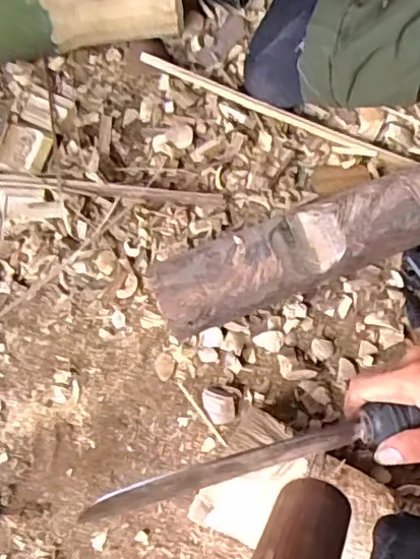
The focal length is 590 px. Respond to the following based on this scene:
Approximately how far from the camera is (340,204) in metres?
0.532

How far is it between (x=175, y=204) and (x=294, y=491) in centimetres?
31.4

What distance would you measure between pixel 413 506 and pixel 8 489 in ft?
1.163

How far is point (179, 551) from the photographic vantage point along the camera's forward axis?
19.46 inches

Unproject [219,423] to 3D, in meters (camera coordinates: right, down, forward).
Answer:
(0.009, 0.134, 0.528)

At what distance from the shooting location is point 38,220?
590 mm

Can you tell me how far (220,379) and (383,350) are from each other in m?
0.156

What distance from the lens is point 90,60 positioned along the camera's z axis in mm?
660

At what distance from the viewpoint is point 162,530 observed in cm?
50.1

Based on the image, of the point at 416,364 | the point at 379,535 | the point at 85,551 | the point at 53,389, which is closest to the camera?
the point at 416,364

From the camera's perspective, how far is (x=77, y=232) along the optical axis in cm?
58.8

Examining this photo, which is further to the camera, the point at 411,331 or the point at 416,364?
the point at 411,331

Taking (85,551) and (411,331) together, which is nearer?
(85,551)

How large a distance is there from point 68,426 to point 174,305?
152 millimetres

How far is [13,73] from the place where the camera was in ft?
2.159

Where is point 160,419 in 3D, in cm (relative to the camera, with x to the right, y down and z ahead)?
(-4.6, 13.1, 53.6)

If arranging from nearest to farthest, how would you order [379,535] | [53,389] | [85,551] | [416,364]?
[416,364] → [379,535] → [85,551] → [53,389]

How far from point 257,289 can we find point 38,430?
238mm

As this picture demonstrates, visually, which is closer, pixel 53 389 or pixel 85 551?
pixel 85 551

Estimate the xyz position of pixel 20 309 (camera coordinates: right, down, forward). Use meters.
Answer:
(-0.177, 0.033, 0.573)

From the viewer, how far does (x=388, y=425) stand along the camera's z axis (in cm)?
38.6

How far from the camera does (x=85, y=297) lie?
574mm

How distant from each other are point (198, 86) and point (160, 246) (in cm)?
17.2
